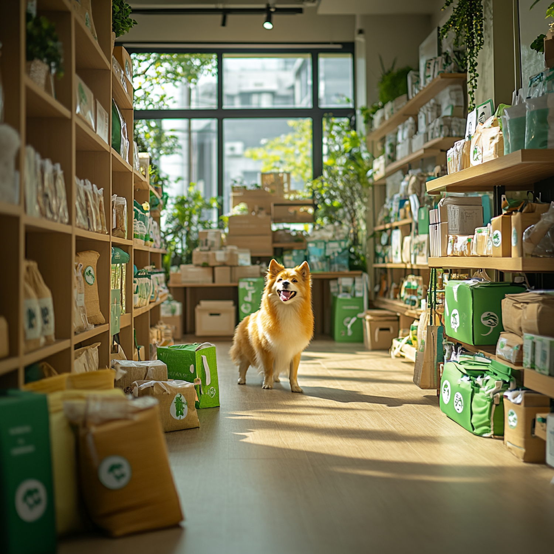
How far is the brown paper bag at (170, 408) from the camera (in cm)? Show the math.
Opposite edges: (132, 393), (195, 393)
Actual size ≈ 34.2 cm
Size in pixels = 195 − 132 = 63 px
Focal length ≈ 560 px
Distance = focal length × actual size ÷ size in pixels = 560 × 34.2 ÷ 63 = 304.0 cm
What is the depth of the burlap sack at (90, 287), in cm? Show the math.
Opposite edges: (86, 250), (93, 324)
Actual size ≈ 38.5 cm
Size in pixels = √((93 − 86)² + (324 − 250)²) = 74 px
Distance = focal length × actual size ÷ size in pixels = 560 × 38.5 ÷ 74 = 291.4 cm
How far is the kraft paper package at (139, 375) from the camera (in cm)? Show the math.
Opposite edges: (111, 364), (166, 365)
Actual size ≈ 31.0 cm
Size in pixels = √((166 − 111)² + (365 − 364)²) = 55 px
Distance = focal length × actual size ÷ size in pixels = 560 × 31.0 ÷ 55 = 315.6 cm
